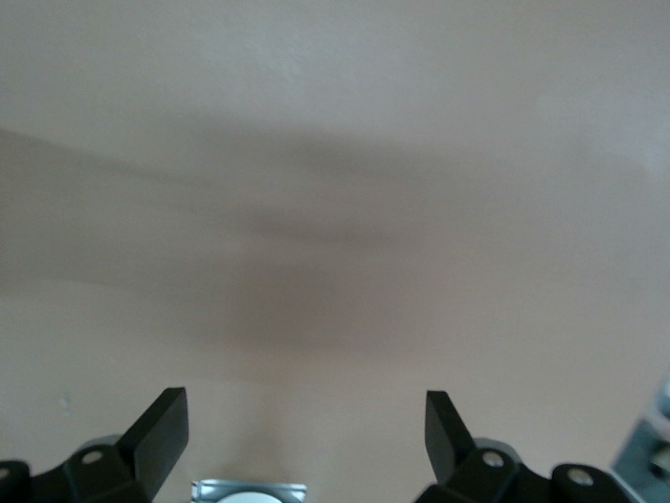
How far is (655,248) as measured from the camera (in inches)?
23.72

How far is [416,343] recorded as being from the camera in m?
0.624

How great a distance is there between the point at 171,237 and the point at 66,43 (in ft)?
0.780

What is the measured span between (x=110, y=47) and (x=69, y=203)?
0.632 feet

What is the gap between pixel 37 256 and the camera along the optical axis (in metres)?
0.517

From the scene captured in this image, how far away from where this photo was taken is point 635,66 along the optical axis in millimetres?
500

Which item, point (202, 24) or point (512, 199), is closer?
point (202, 24)

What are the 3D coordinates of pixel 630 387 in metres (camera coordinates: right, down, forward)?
(0.514, 0.235, 0.704)

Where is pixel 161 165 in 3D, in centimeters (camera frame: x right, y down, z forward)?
(-21.4, -10.7, 49.0)

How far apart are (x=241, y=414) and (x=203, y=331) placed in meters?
0.162

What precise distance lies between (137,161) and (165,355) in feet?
0.918

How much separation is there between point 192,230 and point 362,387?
14.00 inches

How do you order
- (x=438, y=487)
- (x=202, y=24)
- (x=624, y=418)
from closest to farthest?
(x=438, y=487)
(x=202, y=24)
(x=624, y=418)

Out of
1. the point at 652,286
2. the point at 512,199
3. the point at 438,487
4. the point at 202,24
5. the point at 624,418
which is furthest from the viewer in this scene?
the point at 624,418

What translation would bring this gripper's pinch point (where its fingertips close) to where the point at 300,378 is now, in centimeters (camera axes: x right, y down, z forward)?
(-4.6, 13.5, 46.4)

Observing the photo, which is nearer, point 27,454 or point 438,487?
point 438,487

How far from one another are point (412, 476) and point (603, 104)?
668 mm

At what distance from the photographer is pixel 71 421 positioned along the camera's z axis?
0.617 metres

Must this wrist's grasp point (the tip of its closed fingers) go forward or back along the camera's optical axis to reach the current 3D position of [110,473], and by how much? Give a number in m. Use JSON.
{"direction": "back", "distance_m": 0.059}

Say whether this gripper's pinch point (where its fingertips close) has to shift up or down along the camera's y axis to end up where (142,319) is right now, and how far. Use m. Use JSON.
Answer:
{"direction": "down", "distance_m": 0.032}

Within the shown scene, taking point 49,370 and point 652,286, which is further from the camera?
point 652,286

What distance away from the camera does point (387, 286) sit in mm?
583

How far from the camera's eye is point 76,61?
0.441 metres

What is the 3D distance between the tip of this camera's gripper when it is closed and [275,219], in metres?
0.386

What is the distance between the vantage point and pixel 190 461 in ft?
2.196

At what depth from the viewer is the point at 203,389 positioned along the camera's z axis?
0.618 meters

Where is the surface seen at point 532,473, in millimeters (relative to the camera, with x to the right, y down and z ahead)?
(53, 59, 108)
